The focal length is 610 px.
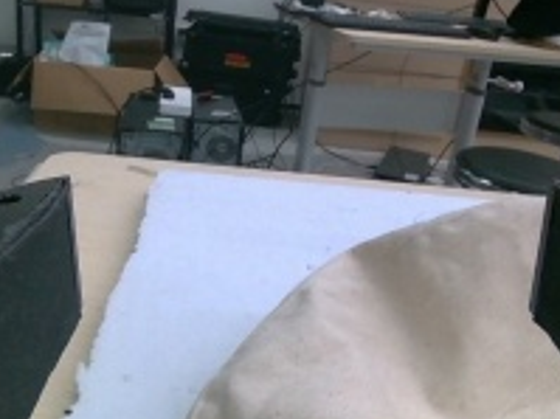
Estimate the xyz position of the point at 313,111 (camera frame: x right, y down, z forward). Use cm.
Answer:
(10.5, -31.4, 194.1)

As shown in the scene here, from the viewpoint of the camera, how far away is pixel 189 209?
15.55 inches

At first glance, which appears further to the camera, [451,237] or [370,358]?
[451,237]

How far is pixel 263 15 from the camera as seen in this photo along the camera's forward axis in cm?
305.6

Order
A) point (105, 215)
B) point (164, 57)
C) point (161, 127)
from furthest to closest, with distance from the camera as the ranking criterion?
point (164, 57)
point (161, 127)
point (105, 215)

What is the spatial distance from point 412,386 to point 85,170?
1.149 feet

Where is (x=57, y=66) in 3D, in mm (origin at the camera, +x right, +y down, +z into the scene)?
(-884, -570, 2361)

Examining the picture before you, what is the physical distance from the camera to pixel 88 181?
460 millimetres

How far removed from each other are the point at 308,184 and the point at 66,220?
15.01 inches

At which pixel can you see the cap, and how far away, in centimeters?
[440, 386], 21.9 centimeters

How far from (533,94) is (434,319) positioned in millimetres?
2842

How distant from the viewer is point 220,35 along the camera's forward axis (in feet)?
9.063

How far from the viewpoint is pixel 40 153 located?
7.396 feet

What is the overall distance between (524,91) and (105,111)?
1844 millimetres

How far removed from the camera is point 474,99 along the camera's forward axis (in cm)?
207.6

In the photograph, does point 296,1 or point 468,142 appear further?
point 468,142

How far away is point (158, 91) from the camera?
1.774 m

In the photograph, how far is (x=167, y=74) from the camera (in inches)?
102.94
